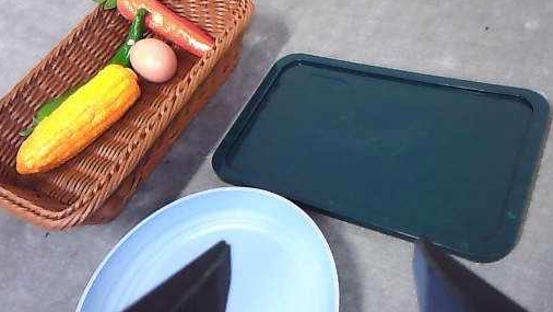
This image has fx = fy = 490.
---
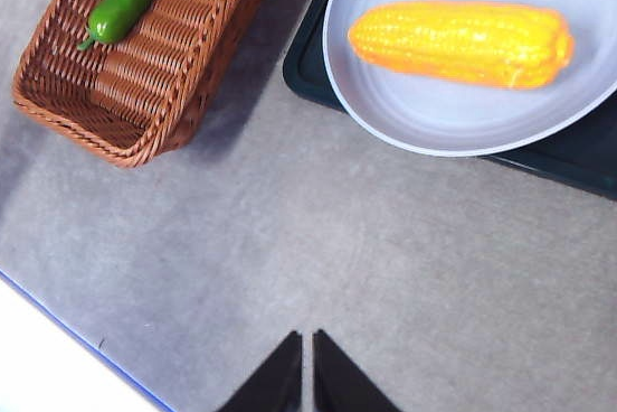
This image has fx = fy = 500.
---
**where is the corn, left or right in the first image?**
left

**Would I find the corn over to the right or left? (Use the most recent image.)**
right

